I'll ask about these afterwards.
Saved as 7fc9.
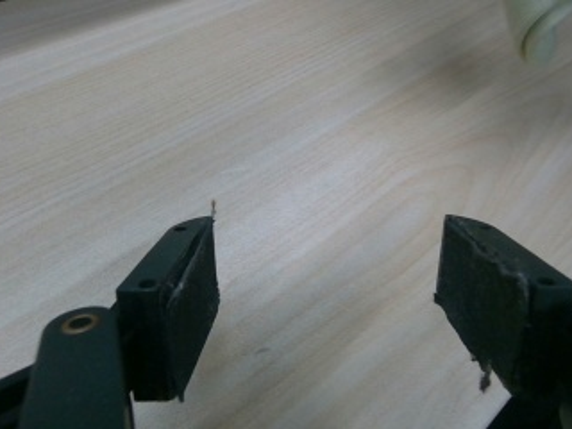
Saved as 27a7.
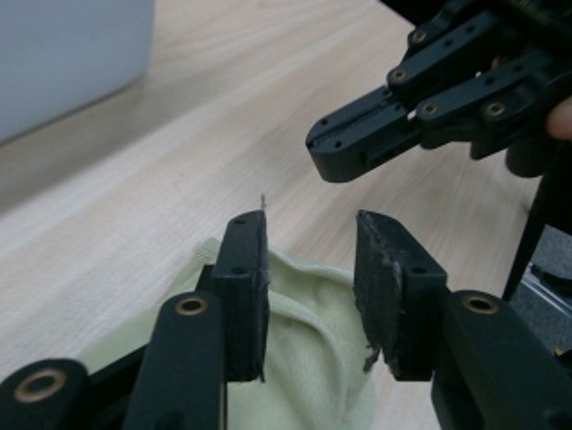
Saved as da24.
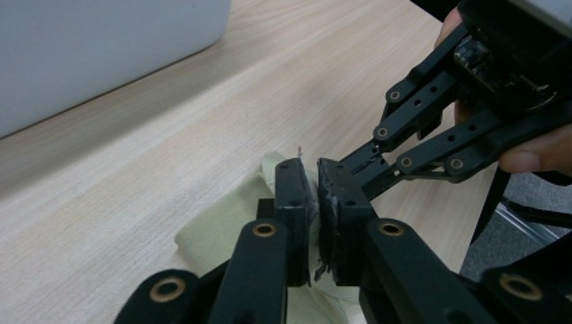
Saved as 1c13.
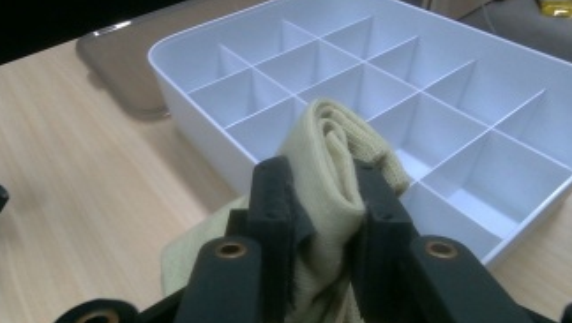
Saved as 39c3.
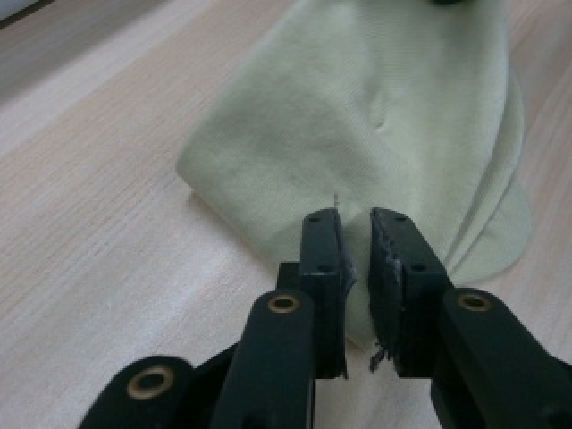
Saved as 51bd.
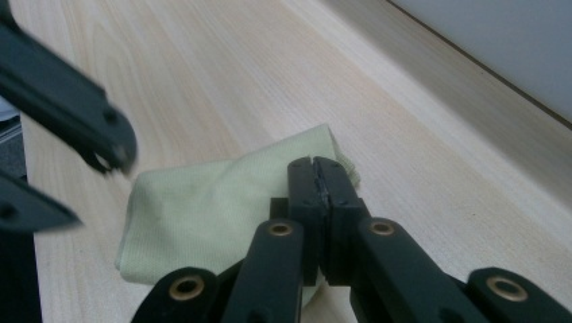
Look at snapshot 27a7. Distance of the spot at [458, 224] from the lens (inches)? 9.9 in.
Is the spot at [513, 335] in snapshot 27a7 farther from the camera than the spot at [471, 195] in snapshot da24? Nope.
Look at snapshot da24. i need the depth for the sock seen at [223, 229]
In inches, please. 6.4 in.
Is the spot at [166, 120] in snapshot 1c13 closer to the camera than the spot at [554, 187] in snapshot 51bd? Nope.
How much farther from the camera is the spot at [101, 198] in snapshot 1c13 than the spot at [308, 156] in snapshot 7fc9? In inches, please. 6.4 in.
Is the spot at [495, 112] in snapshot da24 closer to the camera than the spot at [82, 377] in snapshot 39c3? Nope.
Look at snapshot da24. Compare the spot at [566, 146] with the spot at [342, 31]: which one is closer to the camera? The spot at [566, 146].
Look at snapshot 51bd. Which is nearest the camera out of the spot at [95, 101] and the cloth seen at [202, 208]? The spot at [95, 101].
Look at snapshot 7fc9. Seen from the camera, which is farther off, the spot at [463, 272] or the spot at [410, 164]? The spot at [410, 164].
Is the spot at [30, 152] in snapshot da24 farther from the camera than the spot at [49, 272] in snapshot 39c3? Yep.
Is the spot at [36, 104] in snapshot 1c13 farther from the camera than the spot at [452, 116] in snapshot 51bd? Yep.
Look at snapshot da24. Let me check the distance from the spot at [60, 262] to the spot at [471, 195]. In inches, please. 10.5 in.
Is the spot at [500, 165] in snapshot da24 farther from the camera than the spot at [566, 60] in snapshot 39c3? Nope.
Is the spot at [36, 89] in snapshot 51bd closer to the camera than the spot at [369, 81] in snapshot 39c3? Yep.
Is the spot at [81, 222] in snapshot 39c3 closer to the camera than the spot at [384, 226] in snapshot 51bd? Nope.
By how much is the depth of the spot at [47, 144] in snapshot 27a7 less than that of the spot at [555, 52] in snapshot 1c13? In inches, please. 64.1 in.
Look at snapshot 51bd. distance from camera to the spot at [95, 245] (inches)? 5.5 in.
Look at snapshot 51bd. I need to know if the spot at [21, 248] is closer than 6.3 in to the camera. Nope.
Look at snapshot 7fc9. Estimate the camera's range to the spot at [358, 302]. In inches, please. 5.0 in.
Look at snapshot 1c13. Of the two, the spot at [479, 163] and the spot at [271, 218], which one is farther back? The spot at [479, 163].
